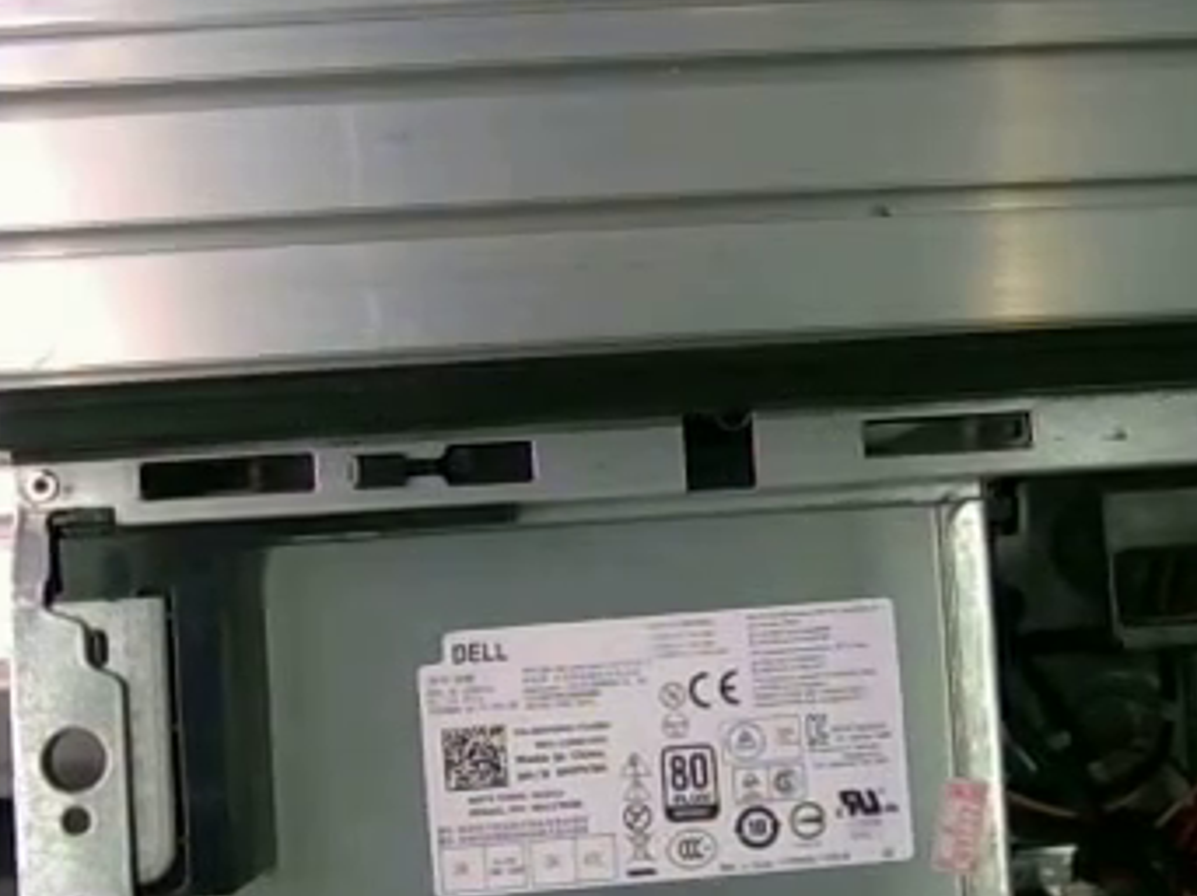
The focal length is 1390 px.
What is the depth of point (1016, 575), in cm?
37.5
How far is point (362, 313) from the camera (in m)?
0.38
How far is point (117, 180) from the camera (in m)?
0.38
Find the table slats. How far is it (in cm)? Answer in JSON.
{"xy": [572, 61], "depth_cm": 38.6}
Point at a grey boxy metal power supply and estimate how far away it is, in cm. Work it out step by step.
Position in the image: (621, 764)
Opposite edges: (274, 780), (987, 736)
Size in pixels = sqrt((987 - 274)^2 + (780 - 736)^2) = 714 px
Real size: about 11.4 cm
Depth = focal length * real size / size in pixels = 1390 * 11.4 / 714 = 22.2 cm
